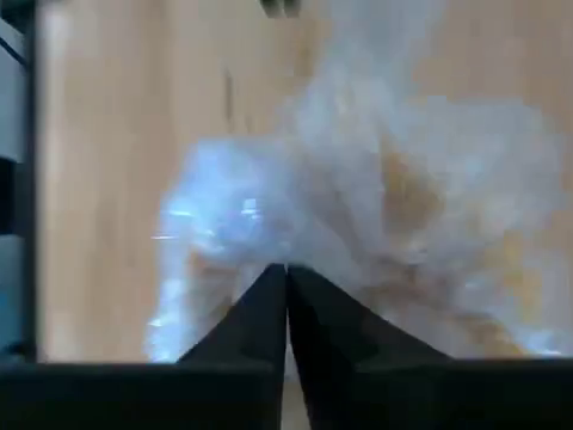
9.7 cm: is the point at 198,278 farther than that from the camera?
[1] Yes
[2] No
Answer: 1
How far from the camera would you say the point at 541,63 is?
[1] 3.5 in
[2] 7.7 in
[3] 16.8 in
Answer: 2
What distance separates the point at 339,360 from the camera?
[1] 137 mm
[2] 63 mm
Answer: 2
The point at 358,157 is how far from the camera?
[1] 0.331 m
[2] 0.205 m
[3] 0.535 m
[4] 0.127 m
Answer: 2
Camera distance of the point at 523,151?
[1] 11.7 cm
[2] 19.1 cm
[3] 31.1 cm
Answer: 2
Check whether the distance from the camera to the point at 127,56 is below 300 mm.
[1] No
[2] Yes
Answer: 2
